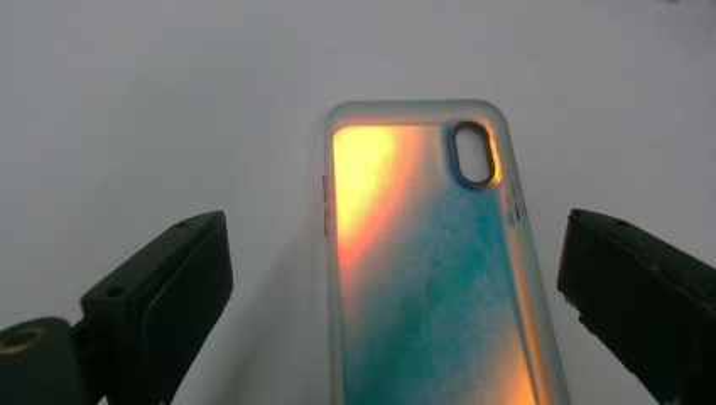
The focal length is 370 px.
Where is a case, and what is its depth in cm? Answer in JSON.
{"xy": [431, 279], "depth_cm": 13.4}
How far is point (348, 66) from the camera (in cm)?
16.8
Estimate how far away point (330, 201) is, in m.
0.14
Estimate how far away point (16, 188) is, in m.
0.13
